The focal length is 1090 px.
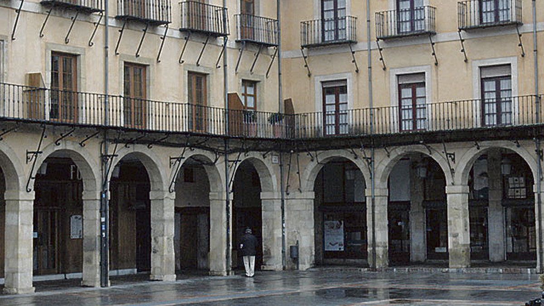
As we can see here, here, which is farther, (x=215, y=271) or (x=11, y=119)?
(x=215, y=271)

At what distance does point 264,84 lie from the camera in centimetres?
3509

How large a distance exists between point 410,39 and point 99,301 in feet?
46.1

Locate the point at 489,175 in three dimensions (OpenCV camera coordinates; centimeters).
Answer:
(706, 73, 3522)

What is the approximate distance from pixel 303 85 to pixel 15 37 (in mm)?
11285

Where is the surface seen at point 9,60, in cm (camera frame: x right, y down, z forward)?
(-655, -230, 2712)

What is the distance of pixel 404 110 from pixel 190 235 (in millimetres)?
8352

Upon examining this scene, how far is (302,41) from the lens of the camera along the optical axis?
35.5m

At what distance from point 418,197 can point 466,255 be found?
4355mm

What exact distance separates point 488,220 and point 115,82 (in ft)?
43.3

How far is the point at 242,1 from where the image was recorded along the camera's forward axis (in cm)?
3444

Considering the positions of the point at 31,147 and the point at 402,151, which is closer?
the point at 31,147

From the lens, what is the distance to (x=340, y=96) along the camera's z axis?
3512 centimetres

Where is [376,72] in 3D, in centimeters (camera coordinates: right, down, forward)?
(330, -254, 3434)

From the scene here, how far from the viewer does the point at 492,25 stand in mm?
31750

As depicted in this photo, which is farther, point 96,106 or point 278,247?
point 278,247

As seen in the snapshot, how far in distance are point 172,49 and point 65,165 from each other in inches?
186

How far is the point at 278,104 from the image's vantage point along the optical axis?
35594 mm

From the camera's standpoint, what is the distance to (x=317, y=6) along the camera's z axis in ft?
116

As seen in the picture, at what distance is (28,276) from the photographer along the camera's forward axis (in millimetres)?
26906

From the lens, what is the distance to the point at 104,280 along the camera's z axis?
2873 cm
